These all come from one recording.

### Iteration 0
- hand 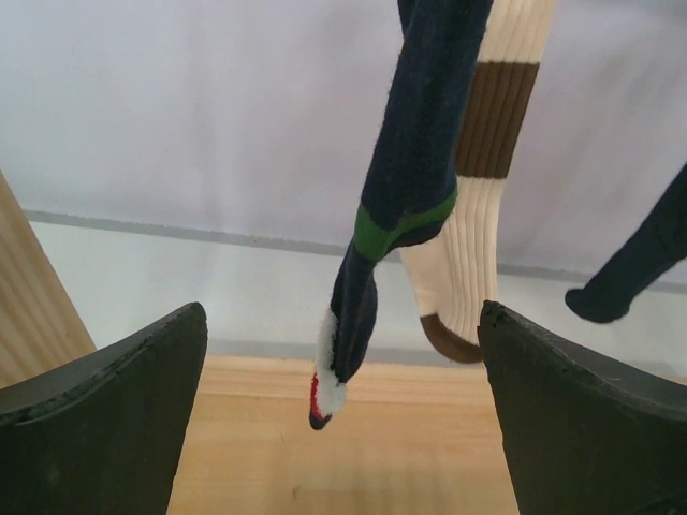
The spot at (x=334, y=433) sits 42.4 cm from the camera.

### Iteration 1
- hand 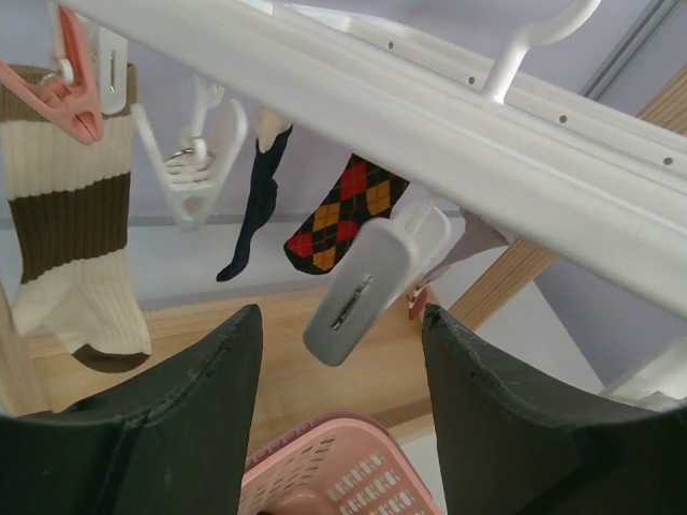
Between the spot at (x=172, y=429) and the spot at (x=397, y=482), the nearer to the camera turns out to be the spot at (x=172, y=429).
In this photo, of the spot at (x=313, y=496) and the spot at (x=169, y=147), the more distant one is the spot at (x=169, y=147).
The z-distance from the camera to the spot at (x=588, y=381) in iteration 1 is 82.2 cm.
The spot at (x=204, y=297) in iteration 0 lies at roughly 52.0 cm from the camera.

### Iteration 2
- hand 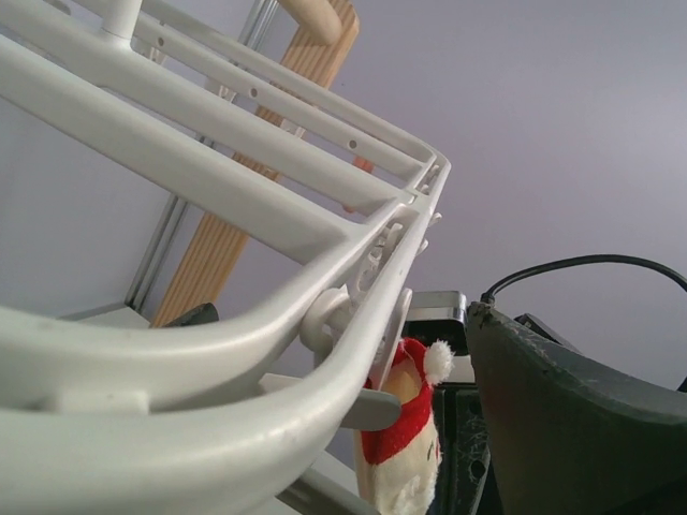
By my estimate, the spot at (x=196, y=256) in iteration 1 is 71.3 cm from the camera.

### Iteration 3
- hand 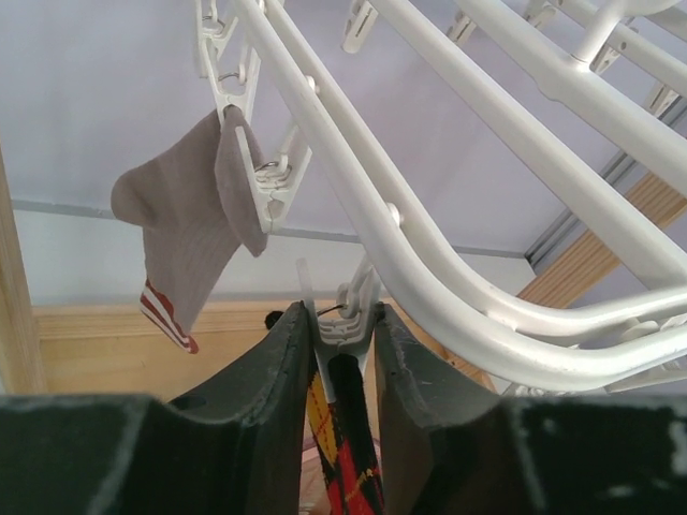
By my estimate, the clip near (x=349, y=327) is 14.0 cm from the camera.
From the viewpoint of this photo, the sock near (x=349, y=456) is 13.0 cm away.
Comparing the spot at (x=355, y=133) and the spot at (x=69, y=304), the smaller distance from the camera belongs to the spot at (x=355, y=133).
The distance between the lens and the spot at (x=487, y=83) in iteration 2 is 73.8 cm.
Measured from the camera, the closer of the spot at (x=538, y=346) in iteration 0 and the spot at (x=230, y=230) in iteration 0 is the spot at (x=538, y=346) in iteration 0.
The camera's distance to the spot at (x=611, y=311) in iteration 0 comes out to 32.6 cm.
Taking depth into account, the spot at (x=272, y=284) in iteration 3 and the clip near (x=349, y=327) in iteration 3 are 57.2 cm apart.
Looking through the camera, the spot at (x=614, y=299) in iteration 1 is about 85.9 cm away.
